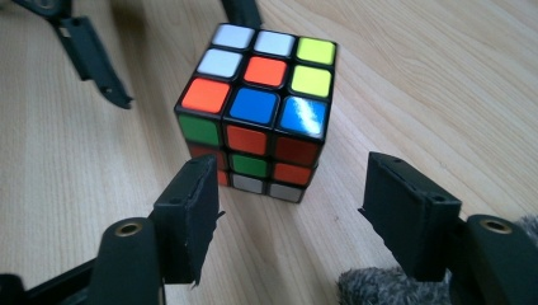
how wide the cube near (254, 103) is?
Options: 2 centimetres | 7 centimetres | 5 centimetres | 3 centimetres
5 centimetres
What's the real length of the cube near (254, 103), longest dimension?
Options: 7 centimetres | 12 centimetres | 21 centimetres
7 centimetres
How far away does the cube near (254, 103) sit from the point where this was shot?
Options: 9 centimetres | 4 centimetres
9 centimetres
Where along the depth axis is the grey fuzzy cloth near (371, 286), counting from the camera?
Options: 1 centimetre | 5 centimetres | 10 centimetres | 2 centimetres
10 centimetres
